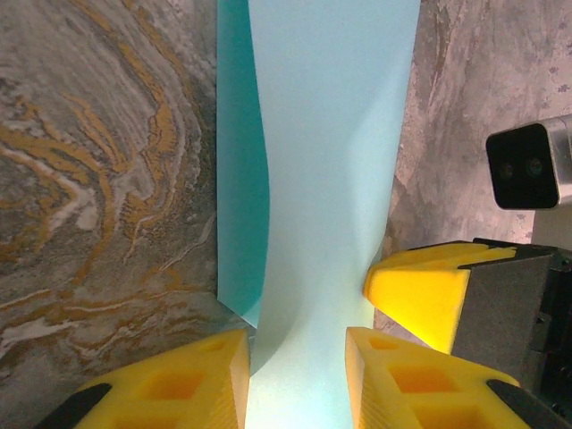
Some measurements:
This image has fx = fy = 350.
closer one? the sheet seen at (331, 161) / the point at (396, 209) The sheet seen at (331, 161)
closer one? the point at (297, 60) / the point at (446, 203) The point at (297, 60)
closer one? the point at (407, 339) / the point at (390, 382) The point at (390, 382)
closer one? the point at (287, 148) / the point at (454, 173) The point at (287, 148)
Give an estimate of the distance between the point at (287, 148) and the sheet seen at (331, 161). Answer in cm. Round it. 2 centimetres
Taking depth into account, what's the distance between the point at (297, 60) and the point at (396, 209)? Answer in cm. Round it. 10 centimetres
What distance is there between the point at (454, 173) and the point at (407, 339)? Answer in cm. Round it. 11 centimetres
